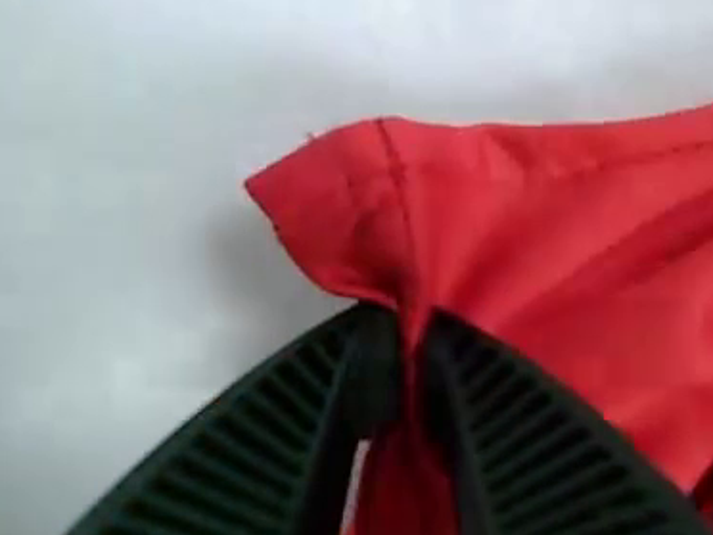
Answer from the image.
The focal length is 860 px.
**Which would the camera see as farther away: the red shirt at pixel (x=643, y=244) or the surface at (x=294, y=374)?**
the red shirt at pixel (x=643, y=244)

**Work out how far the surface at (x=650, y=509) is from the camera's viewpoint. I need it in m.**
approximately 0.085 metres

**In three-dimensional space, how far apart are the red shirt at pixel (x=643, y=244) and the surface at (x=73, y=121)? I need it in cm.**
approximately 9.7 centimetres

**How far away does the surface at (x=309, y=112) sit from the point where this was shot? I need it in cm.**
approximately 14.5 centimetres

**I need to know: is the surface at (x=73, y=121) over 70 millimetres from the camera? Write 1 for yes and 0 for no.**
1

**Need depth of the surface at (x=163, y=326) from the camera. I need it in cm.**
approximately 16.1 centimetres

